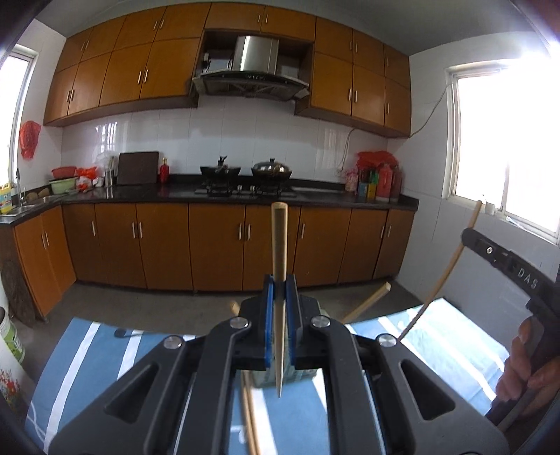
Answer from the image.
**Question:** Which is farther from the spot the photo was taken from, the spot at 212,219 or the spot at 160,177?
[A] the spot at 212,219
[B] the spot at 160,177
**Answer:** [B]

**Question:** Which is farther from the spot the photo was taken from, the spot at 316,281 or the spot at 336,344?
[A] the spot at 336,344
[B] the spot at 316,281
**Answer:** [B]

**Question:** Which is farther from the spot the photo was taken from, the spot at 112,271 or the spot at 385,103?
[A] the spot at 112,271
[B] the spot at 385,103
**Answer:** [B]

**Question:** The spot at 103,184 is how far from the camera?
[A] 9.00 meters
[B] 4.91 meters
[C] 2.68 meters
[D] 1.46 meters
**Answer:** [D]

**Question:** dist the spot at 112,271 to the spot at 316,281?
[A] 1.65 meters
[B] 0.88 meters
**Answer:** [A]

